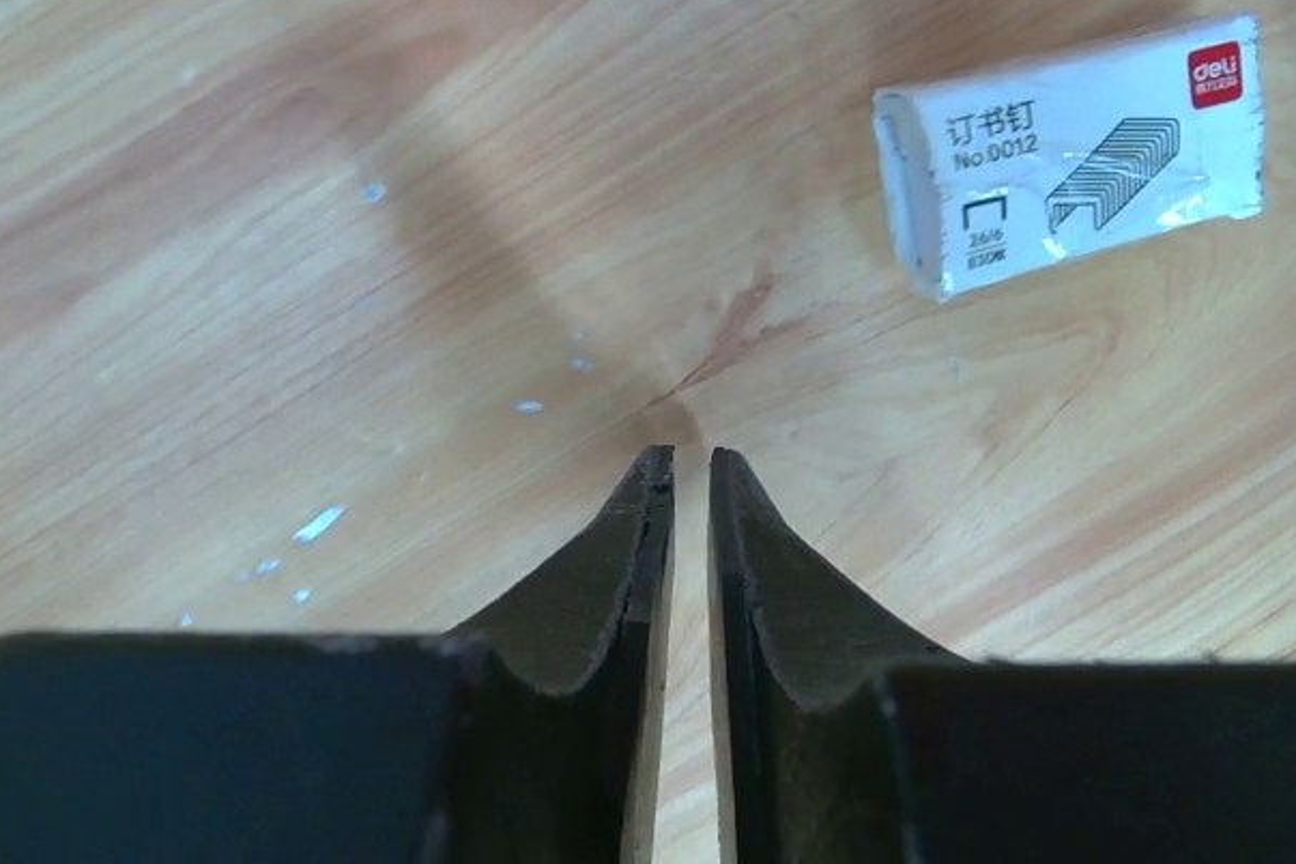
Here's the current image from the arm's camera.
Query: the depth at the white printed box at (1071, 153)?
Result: ~0.134 m
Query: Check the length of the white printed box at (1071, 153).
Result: ~0.057 m
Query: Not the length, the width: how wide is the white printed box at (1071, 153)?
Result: ~0.029 m
